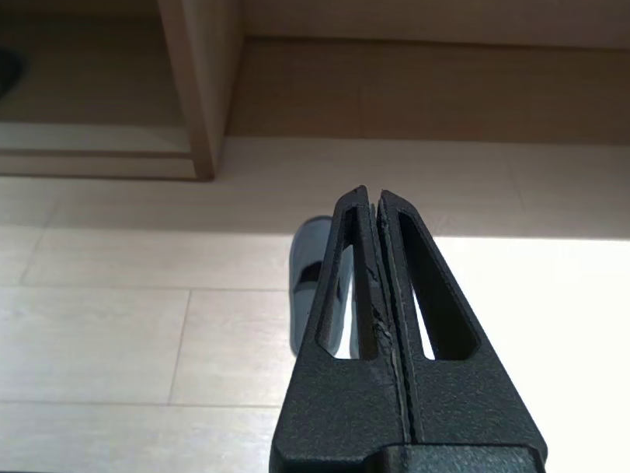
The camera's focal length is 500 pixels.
Tell me the distance from the viewpoint to pixel (282, 77). Measure in metres.
1.201
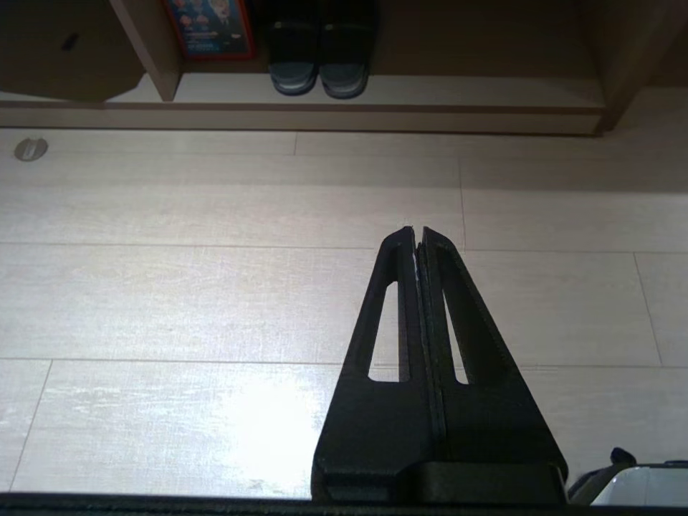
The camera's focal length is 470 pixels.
Tell me the distance from the viewpoint to pixel (241, 423). Measure in metres.
0.666
